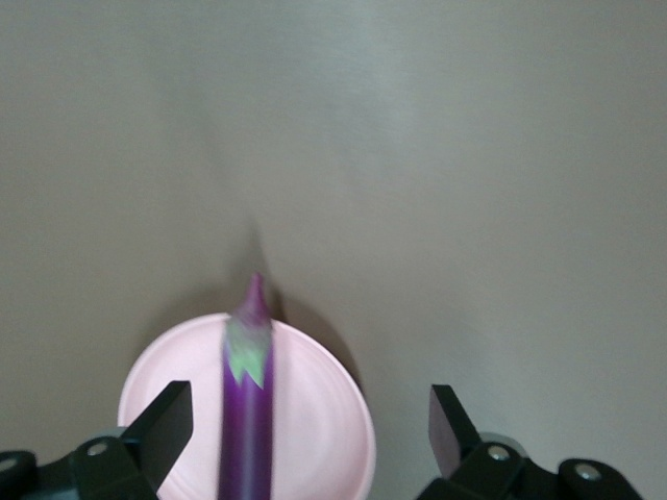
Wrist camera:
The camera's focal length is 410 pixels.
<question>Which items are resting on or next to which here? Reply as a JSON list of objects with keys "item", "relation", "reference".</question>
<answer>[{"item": "eggplant", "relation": "on", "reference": "pink plate"}, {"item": "pink plate", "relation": "on", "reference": "grey surface"}]</answer>
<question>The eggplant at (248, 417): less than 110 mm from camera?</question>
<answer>No.</answer>
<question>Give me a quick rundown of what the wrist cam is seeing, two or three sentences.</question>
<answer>A toy-looking purple eggplant with a green, jagged-edged cap lies across a round pale pink plate on a plain grey surface. Two black gripper fingers with visible screws reach in from the lower left and lower right. The rest of the surface is empty.</answer>
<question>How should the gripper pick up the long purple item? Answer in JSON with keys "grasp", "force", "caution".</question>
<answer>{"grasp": "close the fingers across its narrow width, around the body", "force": "gentle to moderate, since it looks smooth and may slip", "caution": "avoid pinching the tapered stem end or catching the dish rim"}</answer>
